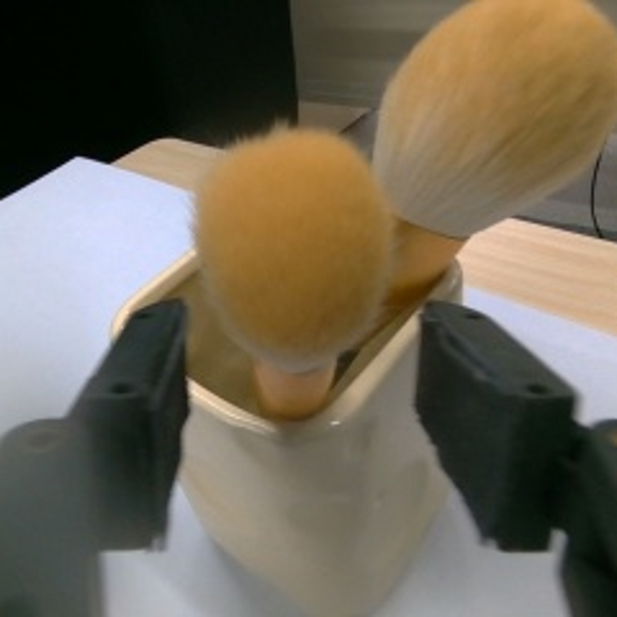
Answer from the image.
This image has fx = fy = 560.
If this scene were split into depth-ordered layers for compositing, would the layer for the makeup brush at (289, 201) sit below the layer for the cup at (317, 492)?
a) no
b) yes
a
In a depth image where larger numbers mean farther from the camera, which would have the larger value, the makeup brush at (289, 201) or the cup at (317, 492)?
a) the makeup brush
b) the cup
b
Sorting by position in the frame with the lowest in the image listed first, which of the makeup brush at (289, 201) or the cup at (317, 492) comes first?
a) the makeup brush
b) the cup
b
